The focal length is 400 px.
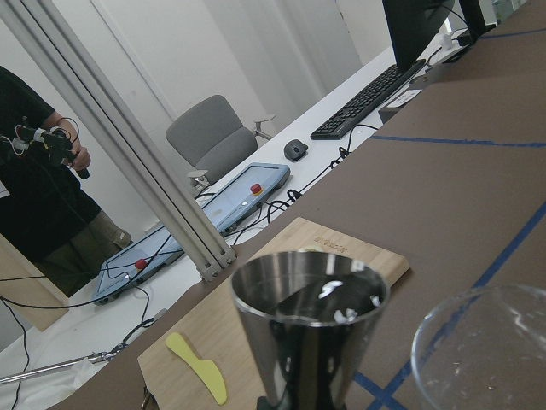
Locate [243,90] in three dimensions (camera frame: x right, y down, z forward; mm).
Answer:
(-204, -801, 2714)

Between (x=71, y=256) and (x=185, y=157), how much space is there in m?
0.912

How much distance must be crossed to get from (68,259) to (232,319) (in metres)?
1.149

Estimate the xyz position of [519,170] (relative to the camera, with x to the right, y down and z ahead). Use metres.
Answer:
(0.316, -0.047, 0.507)

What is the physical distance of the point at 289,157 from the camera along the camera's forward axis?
3.964 feet

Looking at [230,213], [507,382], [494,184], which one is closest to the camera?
[507,382]

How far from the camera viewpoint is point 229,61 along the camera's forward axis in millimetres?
2639

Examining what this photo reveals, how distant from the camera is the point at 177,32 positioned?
2.451 m

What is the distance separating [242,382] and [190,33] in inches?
97.15

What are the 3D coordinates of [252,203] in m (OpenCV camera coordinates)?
(-0.055, -0.009, 1.027)

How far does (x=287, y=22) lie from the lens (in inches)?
97.00

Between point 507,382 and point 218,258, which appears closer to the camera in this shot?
point 507,382

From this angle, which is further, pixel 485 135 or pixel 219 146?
pixel 219 146

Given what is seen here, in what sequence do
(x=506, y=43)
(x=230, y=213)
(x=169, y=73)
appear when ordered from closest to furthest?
(x=506, y=43), (x=230, y=213), (x=169, y=73)

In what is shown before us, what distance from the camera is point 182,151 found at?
2186 mm

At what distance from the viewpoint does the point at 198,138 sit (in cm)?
223.7

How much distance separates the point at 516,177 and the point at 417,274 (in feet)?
0.616

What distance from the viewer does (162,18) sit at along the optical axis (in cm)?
239.5

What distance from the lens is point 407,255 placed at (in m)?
0.489

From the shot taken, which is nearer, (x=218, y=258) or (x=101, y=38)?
(x=218, y=258)

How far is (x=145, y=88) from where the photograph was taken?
2.413 m

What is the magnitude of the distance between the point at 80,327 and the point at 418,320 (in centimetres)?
92.3

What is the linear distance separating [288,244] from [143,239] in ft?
2.397
